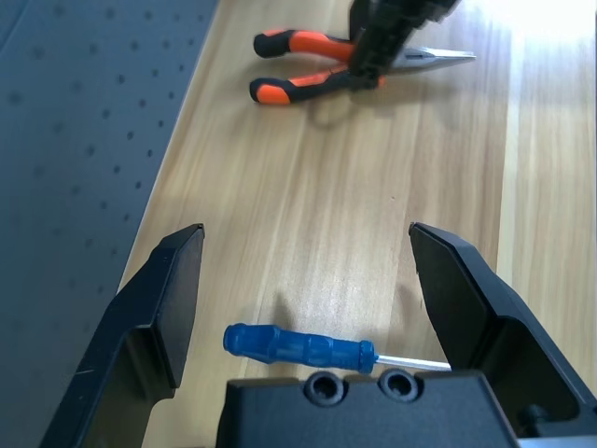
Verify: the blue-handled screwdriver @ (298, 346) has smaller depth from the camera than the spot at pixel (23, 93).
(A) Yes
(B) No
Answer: (B)
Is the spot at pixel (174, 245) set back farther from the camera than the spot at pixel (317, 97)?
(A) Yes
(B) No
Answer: (B)
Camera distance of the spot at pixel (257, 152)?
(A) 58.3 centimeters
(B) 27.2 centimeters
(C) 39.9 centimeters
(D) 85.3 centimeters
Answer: (B)
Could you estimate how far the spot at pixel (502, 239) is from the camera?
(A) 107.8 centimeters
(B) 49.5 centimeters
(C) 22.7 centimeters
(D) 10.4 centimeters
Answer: (C)
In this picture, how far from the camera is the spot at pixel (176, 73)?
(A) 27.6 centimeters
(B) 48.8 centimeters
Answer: (A)
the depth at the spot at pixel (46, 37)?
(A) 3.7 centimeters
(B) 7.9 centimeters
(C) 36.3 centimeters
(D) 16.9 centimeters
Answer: (D)
